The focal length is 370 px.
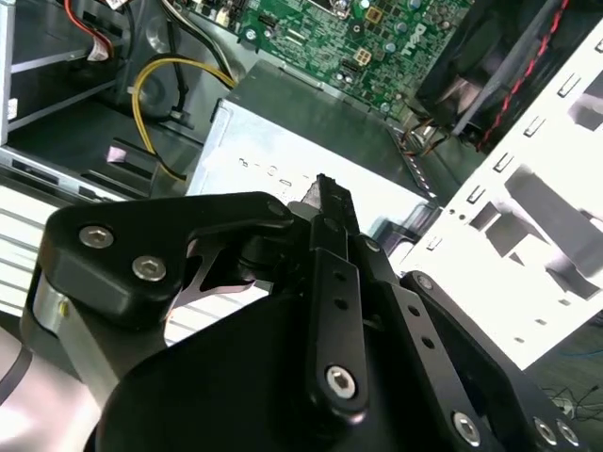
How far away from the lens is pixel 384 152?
268mm

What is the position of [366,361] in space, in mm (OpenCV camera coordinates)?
(15, 31, 83)

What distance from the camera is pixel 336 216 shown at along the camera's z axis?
0.456 feet

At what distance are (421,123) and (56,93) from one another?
10.57 inches

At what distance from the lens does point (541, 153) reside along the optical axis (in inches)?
14.20

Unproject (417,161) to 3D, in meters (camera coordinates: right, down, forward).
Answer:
(0.089, -0.047, 0.283)

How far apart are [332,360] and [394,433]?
1.8cm

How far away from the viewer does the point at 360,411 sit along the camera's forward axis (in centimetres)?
6.3

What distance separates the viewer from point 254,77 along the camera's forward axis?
267 millimetres

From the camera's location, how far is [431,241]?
0.225m

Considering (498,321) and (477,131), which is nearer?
(477,131)

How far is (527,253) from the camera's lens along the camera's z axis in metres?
0.422

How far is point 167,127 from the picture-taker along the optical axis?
1.197ft

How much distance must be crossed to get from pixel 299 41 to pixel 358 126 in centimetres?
9.1

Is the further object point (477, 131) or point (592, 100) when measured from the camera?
point (592, 100)

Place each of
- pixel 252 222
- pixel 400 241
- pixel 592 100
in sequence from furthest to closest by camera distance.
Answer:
pixel 592 100
pixel 400 241
pixel 252 222

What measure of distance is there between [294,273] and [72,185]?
177 mm

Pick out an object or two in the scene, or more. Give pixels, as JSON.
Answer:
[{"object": "yellow cable", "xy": [138, 88]}]
